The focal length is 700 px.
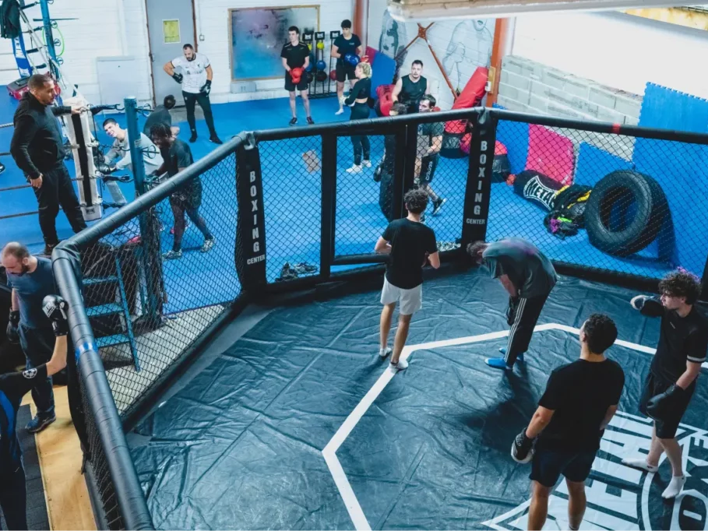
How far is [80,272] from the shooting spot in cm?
420

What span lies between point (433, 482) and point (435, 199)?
532 centimetres

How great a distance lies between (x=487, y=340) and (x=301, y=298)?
1855 mm

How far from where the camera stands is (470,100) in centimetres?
1211

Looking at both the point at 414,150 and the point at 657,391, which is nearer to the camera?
the point at 657,391

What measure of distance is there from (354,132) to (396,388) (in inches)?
96.1

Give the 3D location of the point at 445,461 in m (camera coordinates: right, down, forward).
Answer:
(0.65, 1.39, 4.98)

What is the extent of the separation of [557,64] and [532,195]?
6.82 feet

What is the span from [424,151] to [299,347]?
378 cm

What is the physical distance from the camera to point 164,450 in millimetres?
4990

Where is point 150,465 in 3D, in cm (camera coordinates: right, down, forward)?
(-142, 140, 486)

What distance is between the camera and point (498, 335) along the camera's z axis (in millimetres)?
6448

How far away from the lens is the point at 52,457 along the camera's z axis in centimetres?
520

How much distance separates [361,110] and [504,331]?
6.15 meters

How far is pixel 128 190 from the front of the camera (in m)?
10.7

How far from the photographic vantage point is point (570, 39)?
10272 mm

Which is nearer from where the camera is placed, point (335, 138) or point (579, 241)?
point (335, 138)

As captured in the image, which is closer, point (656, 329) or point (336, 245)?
point (656, 329)

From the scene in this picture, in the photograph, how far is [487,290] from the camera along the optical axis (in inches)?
282

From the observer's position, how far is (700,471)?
4919mm

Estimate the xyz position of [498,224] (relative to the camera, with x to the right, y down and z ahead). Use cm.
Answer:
(197, -56, 955)

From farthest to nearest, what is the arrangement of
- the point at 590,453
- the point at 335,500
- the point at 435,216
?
the point at 435,216 → the point at 335,500 → the point at 590,453

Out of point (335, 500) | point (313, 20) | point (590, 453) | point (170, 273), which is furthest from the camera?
point (313, 20)
